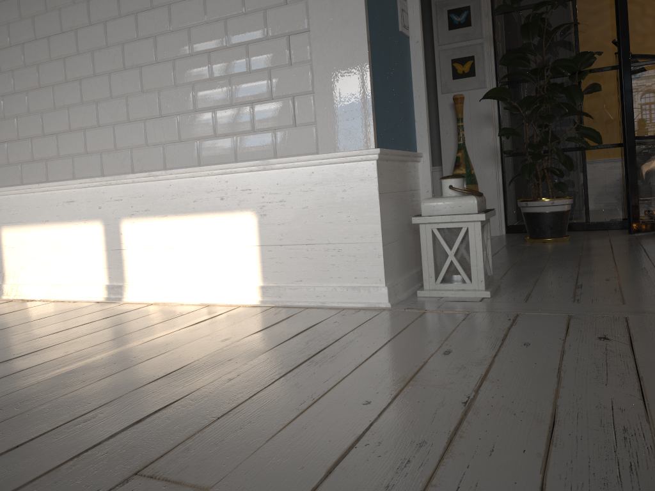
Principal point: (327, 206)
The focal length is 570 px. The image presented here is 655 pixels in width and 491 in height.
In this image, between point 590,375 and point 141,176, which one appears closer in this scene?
point 590,375

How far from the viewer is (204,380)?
4.67ft

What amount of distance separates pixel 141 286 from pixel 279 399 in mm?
1585

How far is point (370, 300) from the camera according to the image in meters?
2.15

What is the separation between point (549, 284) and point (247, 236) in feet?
4.17

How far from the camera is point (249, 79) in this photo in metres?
2.31

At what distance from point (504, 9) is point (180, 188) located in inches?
102

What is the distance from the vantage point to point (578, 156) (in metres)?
4.37

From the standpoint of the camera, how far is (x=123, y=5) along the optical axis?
2573 millimetres

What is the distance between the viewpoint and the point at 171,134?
8.18ft

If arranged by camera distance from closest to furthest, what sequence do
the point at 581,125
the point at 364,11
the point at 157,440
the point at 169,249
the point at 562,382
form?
the point at 157,440 < the point at 562,382 < the point at 364,11 < the point at 169,249 < the point at 581,125

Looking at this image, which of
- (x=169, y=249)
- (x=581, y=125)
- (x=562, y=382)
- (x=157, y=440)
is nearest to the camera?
(x=157, y=440)

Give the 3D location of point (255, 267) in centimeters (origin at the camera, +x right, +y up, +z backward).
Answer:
(-30, -26, -238)

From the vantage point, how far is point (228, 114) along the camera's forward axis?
7.75ft

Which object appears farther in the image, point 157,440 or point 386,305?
point 386,305

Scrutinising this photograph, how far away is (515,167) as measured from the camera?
15.0 ft

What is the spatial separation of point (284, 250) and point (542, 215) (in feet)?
7.11

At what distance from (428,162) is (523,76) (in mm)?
1690

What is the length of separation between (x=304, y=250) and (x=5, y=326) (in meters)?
1.25

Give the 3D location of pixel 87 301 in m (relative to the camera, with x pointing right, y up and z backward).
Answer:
(-1.16, -0.46, -2.74)

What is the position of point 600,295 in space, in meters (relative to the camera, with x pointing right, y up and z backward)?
(1.00, -0.32, -2.06)

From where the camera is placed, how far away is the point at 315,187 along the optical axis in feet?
7.34

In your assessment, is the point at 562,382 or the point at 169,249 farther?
the point at 169,249
